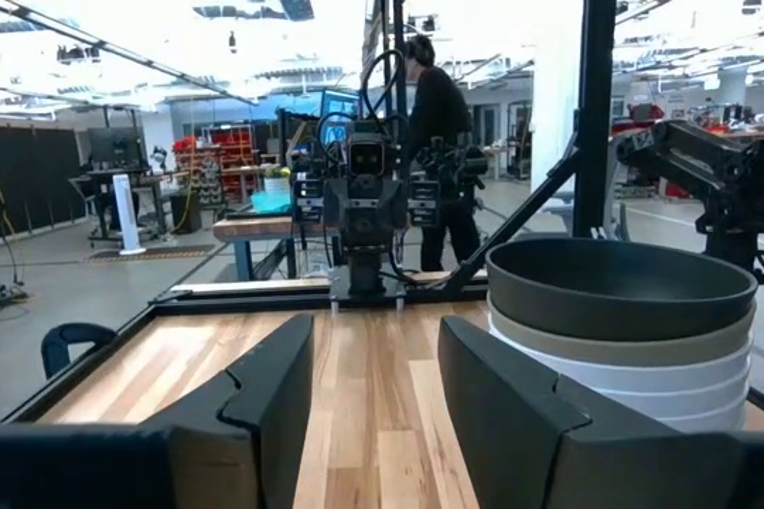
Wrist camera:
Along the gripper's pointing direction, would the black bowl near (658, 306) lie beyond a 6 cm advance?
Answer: Yep
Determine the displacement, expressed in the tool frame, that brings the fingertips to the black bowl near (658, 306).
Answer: 14.8 cm to the right, 4.5 cm down, 11.0 cm forward
